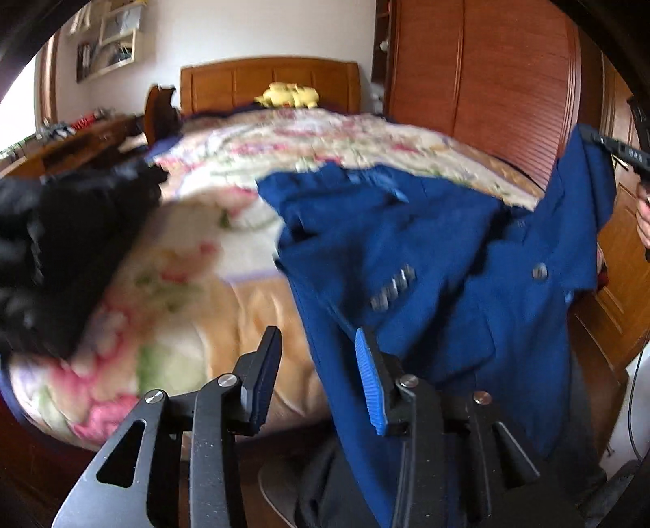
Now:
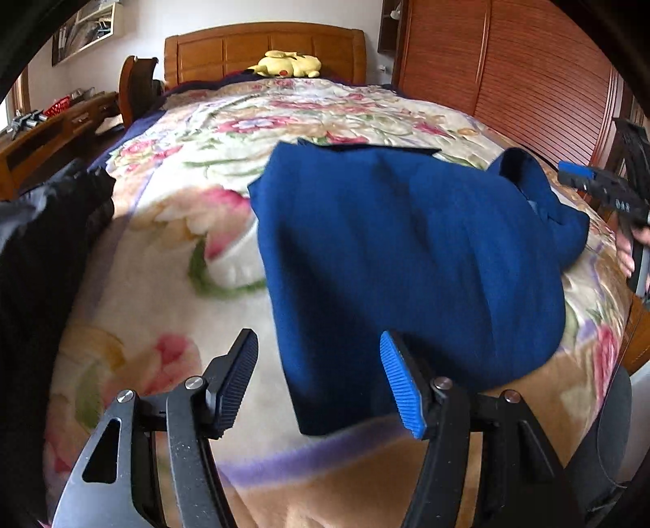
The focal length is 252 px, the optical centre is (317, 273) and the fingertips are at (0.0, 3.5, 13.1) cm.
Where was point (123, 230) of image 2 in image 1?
[169, 208]
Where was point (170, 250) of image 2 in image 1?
[206, 215]
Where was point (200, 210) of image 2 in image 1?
[225, 196]
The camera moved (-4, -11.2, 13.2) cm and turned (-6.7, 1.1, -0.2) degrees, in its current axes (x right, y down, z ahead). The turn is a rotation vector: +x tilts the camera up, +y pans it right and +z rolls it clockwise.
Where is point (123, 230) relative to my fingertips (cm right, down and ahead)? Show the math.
Match in image 1: (169, 208)
Lens distortion: too large to triangulate
Depth ≈ 22.9 cm
Right of the camera ≈ -23.0 cm
Down from the camera ≈ -5.0 cm
From the fingertips = (right, down, depth) − fingertips = (-23.0, -5.0, 22.9) − (0.0, 3.5, 13.1) = (-23.0, -8.5, 9.8) cm
Between the fingers? no
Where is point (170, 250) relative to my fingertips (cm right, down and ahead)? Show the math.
Match in image 1: (206, 215)
Lens distortion: too large to triangulate
Depth ≈ 20.9 cm
Right of the camera ≈ -14.1 cm
Down from the camera ≈ -2.1 cm
From the fingertips = (right, down, depth) − fingertips = (-14.1, -2.1, 20.9) − (0.0, 3.5, 13.1) = (-14.1, -5.6, 7.8) cm
Between the fingers? no
